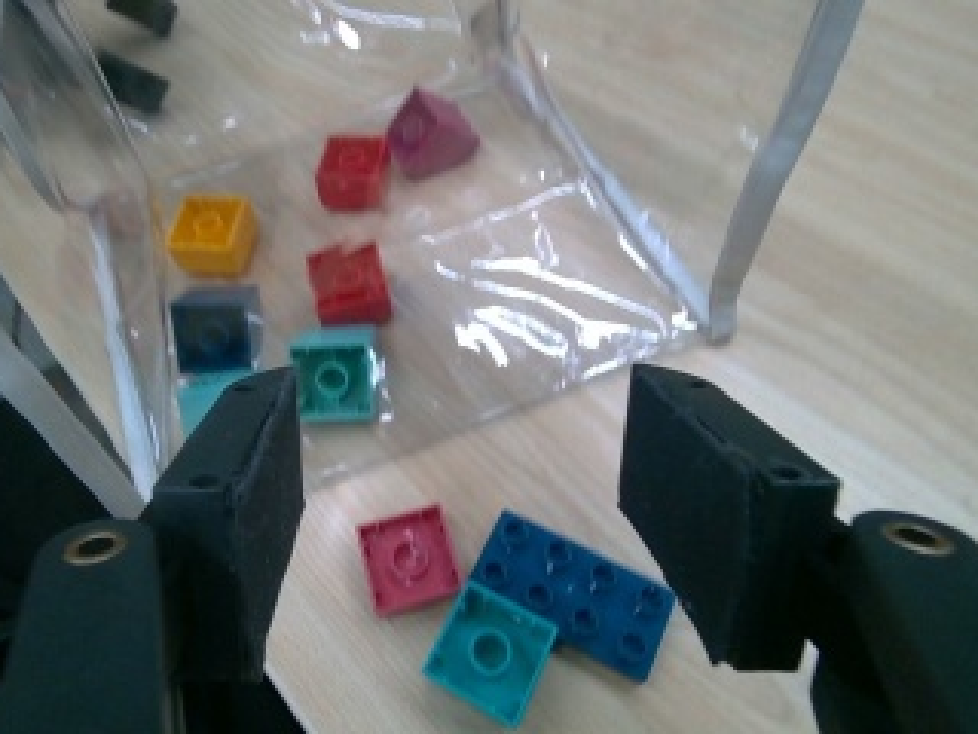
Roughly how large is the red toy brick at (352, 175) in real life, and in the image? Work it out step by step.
Real size ≈ 3.8 cm
Endpoints: (352, 136), (352, 209)
Size in the image = 209 - 136 = 73 px
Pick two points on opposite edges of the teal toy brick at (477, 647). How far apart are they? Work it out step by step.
Real size ≈ 3.2 cm
Endpoints: (444, 631), (537, 678)
Size in the image = √((537 - 444)² + (678 - 631)²) = 104 px
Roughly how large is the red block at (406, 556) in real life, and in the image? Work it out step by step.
Real size ≈ 3.1 cm
Endpoints: (396, 518), (420, 604)
Size in the image = √((420 - 396)² + (604 - 518)²) = 89 px
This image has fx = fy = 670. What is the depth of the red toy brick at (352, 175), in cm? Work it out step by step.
Distance = focal length × real size / size in the image = 670 × 3.8 / 73 = 34.9 cm
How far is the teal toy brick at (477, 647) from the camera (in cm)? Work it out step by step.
Distance = focal length × real size / size in the image = 670 × 3.2 / 104 = 20.6 cm
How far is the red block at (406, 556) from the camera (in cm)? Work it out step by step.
Distance = focal length × real size / size in the image = 670 × 3.1 / 89 = 23.3 cm
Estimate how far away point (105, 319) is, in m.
0.31
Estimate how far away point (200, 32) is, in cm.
43.6
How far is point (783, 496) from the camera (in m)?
0.07
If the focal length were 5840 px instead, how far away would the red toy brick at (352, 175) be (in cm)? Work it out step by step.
Distance = focal length × real size / size in the image = 5840 × 3.8 / 73 = 304.0 cm
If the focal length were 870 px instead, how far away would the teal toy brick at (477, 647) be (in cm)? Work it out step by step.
Distance = focal length × real size / size in the image = 870 × 3.2 / 104 = 26.8 cm
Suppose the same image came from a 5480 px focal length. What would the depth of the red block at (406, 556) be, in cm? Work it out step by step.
Distance = focal length × real size / size in the image = 5480 × 3.1 / 89 = 190.9 cm
